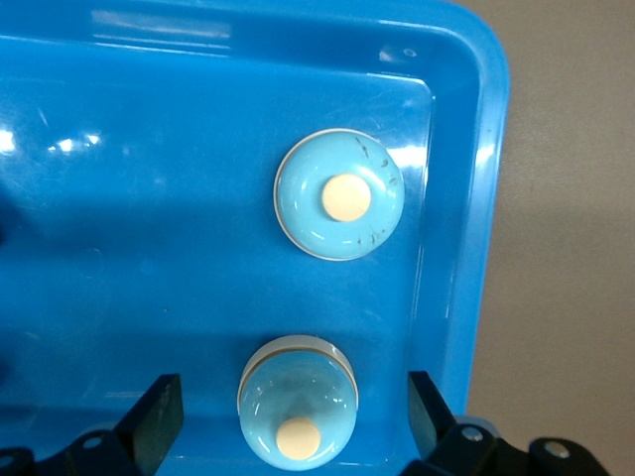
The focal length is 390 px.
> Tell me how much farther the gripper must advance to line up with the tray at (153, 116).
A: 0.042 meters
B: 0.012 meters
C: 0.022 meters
A
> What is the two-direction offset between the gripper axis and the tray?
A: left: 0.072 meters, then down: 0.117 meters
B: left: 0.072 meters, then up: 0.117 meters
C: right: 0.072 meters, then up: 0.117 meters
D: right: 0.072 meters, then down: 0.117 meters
B
